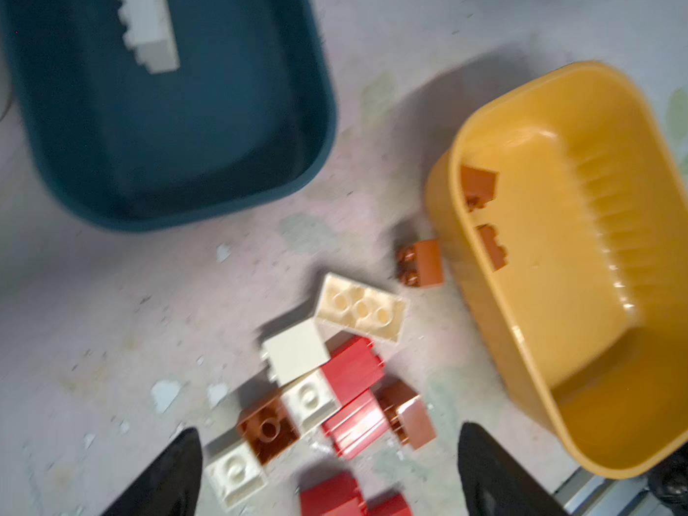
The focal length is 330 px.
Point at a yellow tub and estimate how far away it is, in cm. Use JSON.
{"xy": [608, 312], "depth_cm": 29.1}
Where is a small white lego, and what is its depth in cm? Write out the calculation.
Pixel: (235, 474)
Edges: (212, 487), (258, 460)
Size in pixels = √((258 - 212)² + (487 - 460)²) = 53 px
Actual size ≈ 3.7 cm
Distance from the camera = focal length × actual size / size in pixels = 330 × 3.7 / 53 = 23.0 cm
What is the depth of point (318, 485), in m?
0.245
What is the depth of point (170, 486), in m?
0.073
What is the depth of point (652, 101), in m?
0.322
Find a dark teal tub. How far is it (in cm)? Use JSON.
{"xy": [196, 142], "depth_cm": 24.0}
